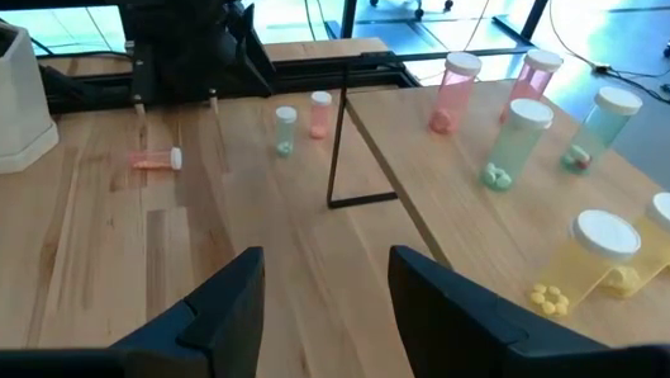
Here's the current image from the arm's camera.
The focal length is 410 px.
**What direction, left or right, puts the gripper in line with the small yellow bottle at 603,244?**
I'd say right.

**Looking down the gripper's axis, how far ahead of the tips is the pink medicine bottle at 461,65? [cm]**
22.2 centimetres.

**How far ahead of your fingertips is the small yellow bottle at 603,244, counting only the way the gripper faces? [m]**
0.066 metres ahead.

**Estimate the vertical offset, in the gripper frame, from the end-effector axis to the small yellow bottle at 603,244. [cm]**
The gripper's vertical error to the small yellow bottle at 603,244, expressed in its own frame, is 3.0 centimetres down.

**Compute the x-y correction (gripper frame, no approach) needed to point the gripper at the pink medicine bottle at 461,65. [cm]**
The sideways and vertical offset from the gripper's axis to the pink medicine bottle at 461,65 is 11.3 centimetres to the right and 3.7 centimetres up.

